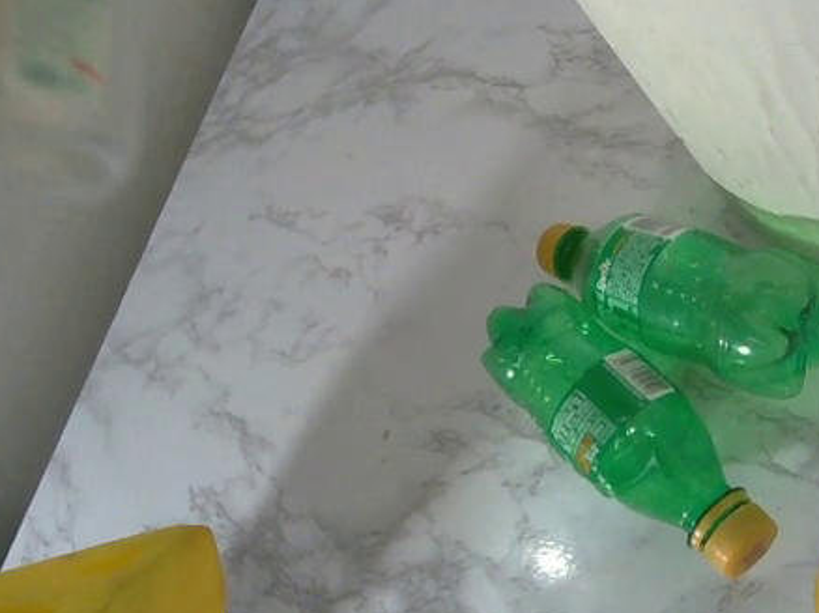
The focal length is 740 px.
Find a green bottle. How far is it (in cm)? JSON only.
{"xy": [610, 412], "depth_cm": 31.0}
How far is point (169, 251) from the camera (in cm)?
66.8
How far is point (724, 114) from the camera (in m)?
0.255
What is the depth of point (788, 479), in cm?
32.0
